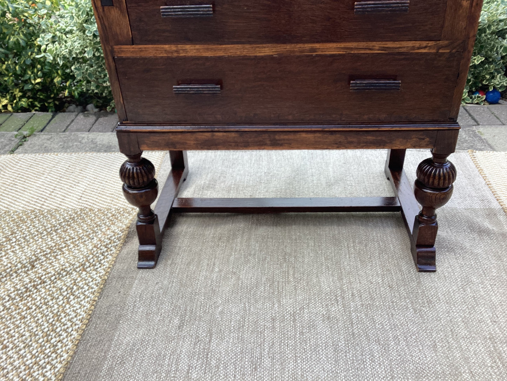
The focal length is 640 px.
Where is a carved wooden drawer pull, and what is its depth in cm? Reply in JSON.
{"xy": [186, 11], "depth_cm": 129.1}
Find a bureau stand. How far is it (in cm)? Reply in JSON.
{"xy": [291, 139], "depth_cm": 142.1}
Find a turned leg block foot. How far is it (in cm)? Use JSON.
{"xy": [431, 200], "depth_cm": 148.2}
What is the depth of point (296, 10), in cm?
128.4
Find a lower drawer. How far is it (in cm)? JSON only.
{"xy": [290, 88], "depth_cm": 136.0}
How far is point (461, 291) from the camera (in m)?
1.493
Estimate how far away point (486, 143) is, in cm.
214.8
